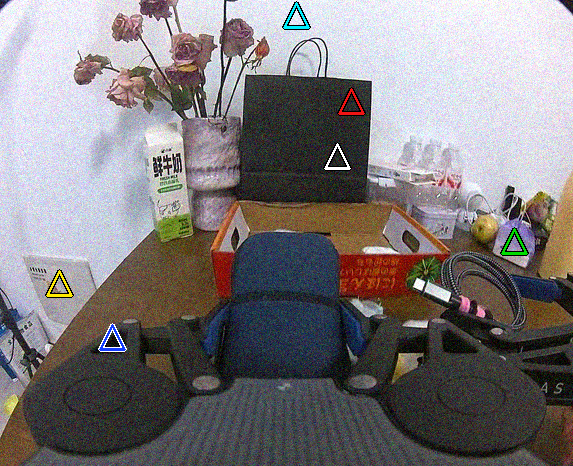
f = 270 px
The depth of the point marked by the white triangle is 50 centimetres.
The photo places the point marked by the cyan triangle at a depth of 47 centimetres.
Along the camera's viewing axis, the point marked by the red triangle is 46 centimetres out.
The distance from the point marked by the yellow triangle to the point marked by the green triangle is 141 centimetres.
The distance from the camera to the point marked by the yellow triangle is 74 centimetres.
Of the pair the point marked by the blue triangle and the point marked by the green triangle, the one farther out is the point marked by the green triangle.
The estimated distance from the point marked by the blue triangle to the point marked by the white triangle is 50 centimetres.
